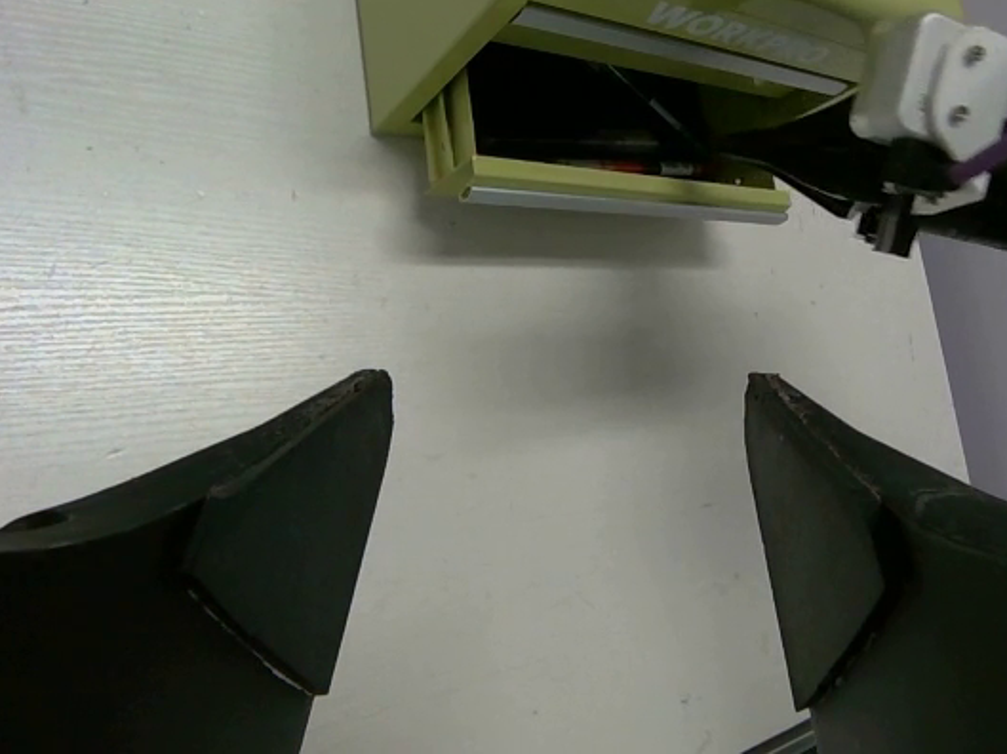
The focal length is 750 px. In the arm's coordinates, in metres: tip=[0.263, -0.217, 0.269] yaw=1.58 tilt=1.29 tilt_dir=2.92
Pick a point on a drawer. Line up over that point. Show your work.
Drawer: pixel (518, 98)
Spot straight below the gripper: (236, 481)
Gap right in the image ≈ 0.115 m
Gap up in the image ≈ 0.229 m
Image right, in the arm's axes = (cos(yaw), sin(yaw)) = (cos(1.58), sin(1.58)) = (-0.009, 1.000)
Image up, in the arm's axes = (-sin(yaw), cos(yaw)) = (-1.000, -0.009)
Move = gap right * image right + gap up * image up = 0.115 * (-0.009, 1.000) + 0.229 * (-1.000, -0.009) = (-0.230, 0.113) m
Goal = tip + move = (0.263, -0.217) + (-0.230, 0.113) = (0.033, -0.104) m
Distance to move = sqrt((-0.230)^2 + 0.113^2) = 0.256 m
Lined up before moving (within 0.02 m)? 0.256 >= 0.02, so no
